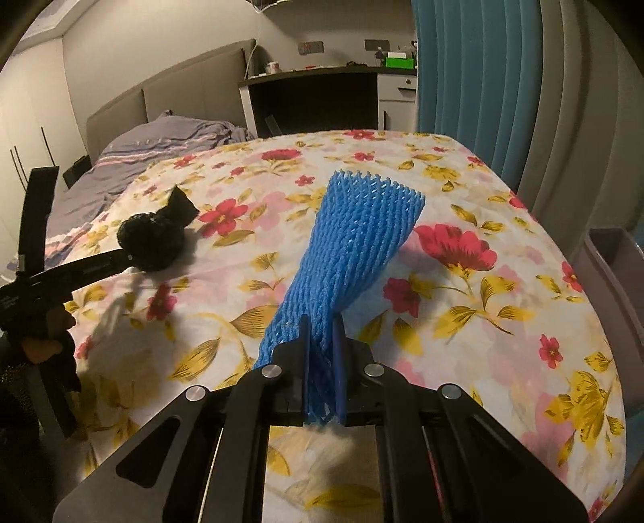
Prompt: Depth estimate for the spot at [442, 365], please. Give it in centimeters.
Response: ~14.1 cm

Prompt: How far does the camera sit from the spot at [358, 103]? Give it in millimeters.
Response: ~1158 mm

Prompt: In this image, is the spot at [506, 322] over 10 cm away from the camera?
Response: Yes

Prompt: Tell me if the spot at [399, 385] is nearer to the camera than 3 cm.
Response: No

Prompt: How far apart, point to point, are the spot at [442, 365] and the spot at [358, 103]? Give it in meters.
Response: ~1.400 m

